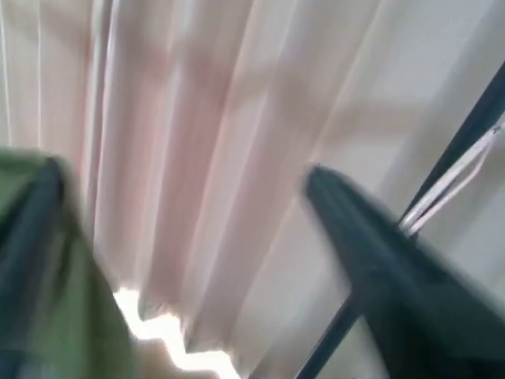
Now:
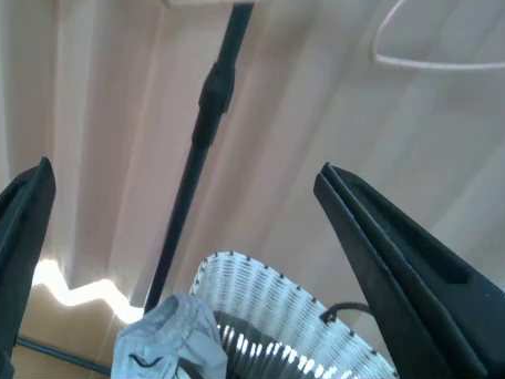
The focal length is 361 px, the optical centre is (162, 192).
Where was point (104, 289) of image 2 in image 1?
[219, 361]
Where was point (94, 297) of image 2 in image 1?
[208, 367]
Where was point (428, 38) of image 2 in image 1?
out of view
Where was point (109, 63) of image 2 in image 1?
[265, 159]
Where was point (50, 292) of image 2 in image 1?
[166, 349]
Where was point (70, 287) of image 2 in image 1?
[187, 350]
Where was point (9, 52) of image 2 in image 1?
[176, 140]
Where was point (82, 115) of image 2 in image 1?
[230, 199]
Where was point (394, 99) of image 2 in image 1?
out of view
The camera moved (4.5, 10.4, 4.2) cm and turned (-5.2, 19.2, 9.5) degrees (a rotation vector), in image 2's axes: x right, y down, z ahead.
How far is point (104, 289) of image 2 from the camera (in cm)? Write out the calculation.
Same point in image 1: (219, 361)
Lens distortion: small
With the camera's turn undone = (219, 361) rotated by (5.2, -19.2, -9.5) degrees = (121, 320)
Parallax in y = 320 − 289 = 31 px
Pixels from centre = 320 − 192 = 128 px
Depth = (focal length × move down − pixels from centre × move ahead) / parallax = (361 × 10.4 − 128 × 4.2) / 31 = (3754.4 − 537.6) / 31 = 3216.8 / 31 = 103.8 cm
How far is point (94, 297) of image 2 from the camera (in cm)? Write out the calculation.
Same point in image 1: (208, 367)
Lens distortion: small
With the camera's turn undone = (208, 367) rotated by (5.2, -19.2, -9.5) degrees = (112, 329)
Parallax in y = 329 − 297 = 32 px
Pixels from centre = 329 − 192 = 137 px
Depth = (focal length × move down − pixels from centre × move ahead) / parallax = (361 × 10.4 − 137 × 4.2) / 32 = (3754.4 − 575.4) / 32 = 3179 / 32 = 99.3 cm
